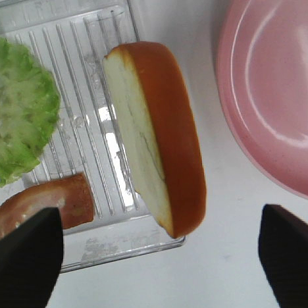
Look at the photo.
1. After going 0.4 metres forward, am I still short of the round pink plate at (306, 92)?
No
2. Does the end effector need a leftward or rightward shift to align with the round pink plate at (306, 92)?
Right, judging by the image.
